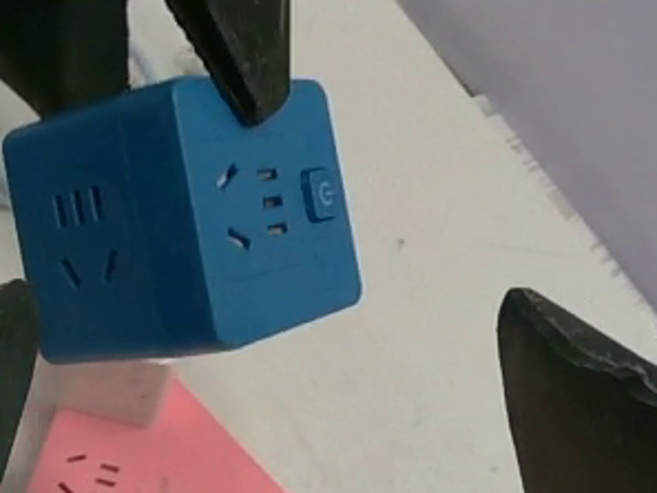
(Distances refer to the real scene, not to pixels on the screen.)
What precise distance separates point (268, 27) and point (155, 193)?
45mm

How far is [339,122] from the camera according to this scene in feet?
1.99

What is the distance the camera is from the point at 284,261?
196mm

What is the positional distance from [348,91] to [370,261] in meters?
0.15

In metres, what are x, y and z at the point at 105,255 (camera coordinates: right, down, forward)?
(-0.049, 0.002, 0.188)

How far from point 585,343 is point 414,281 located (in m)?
0.44

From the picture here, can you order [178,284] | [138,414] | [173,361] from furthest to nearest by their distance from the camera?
[173,361]
[138,414]
[178,284]

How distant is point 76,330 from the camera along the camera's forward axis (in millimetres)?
196

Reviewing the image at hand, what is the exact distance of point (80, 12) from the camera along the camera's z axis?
234 millimetres

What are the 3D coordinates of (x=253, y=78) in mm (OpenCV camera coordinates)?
(-16, -36, 186)

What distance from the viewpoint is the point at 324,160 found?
0.21 metres

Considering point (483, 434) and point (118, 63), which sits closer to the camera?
point (118, 63)

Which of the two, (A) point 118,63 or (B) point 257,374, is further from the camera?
(B) point 257,374

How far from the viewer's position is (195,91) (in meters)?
0.18

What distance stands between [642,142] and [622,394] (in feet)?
1.96

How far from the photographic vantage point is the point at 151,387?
0.35 metres

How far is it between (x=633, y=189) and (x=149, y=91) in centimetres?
55.8

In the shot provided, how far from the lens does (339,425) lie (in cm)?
46.6

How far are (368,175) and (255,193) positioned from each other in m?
0.40

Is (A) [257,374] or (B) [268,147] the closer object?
(B) [268,147]

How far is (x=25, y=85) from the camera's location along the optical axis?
0.22 meters

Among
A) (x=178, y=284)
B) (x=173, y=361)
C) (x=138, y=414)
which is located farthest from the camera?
(x=173, y=361)

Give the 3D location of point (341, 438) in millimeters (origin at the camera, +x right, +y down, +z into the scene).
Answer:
(7, 101, 462)
